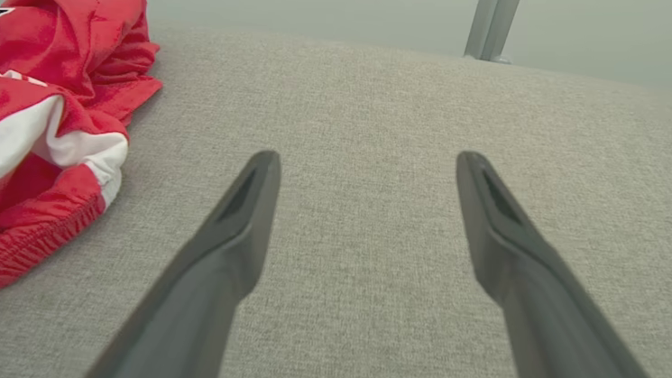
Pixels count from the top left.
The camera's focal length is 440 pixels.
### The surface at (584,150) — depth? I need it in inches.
12.4 inches

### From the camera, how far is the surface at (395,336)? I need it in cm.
20.4 centimetres

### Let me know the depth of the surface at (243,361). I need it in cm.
19.3 centimetres

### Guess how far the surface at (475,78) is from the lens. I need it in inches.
15.7 inches

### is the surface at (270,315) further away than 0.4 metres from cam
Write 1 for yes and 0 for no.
0

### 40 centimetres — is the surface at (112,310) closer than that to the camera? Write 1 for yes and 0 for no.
1

